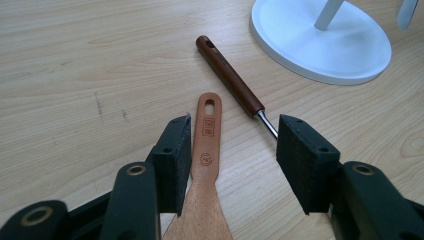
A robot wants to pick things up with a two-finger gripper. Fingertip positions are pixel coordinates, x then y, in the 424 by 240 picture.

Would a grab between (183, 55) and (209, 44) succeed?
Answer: No

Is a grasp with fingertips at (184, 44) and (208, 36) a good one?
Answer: No

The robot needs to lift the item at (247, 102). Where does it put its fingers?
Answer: [[215, 89], [241, 74]]

